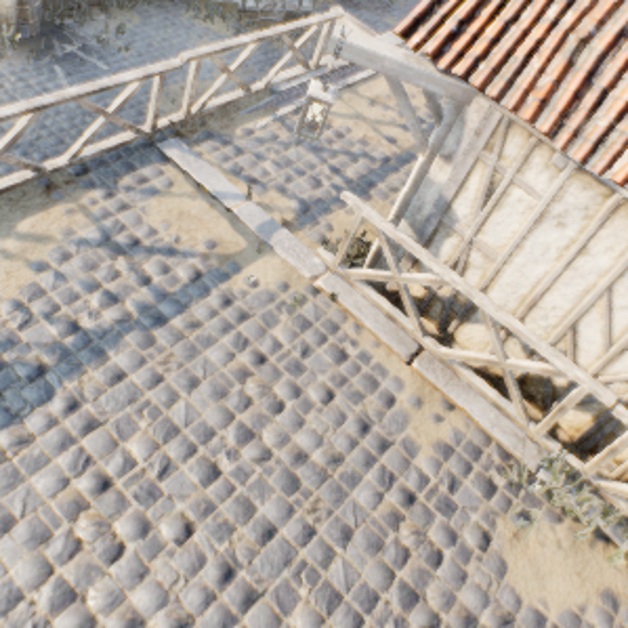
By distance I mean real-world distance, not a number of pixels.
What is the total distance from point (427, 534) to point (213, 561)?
2020mm

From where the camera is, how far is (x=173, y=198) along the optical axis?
8.17 m

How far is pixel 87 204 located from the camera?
769cm

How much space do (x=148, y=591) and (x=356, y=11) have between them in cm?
1910

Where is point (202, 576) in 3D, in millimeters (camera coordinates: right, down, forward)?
(-897, 2074, 5687)

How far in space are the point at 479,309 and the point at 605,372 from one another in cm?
137

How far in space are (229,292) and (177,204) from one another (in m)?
1.45

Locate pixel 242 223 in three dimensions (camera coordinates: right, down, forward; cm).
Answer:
(-89, -115, 826)

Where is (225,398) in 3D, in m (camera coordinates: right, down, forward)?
(-0.87, 0.79, 6.73)

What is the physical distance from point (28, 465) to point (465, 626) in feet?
13.0

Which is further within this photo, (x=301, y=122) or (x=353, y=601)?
(x=301, y=122)

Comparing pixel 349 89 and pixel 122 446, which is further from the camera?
pixel 349 89

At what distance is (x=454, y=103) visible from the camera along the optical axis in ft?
20.7

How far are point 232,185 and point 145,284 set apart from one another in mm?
2004

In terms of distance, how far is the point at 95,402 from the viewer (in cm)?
629

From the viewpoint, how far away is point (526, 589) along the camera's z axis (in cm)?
650

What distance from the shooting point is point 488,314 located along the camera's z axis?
7.00 metres

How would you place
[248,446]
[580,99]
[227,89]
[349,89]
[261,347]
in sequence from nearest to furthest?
[580,99] < [248,446] < [261,347] < [349,89] < [227,89]

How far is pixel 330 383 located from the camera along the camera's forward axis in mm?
7218

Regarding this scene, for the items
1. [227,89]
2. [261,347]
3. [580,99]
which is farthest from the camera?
[227,89]

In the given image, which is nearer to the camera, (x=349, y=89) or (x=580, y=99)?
(x=580, y=99)

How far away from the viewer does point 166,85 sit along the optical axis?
1502cm

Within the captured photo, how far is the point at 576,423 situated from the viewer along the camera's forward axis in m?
7.42
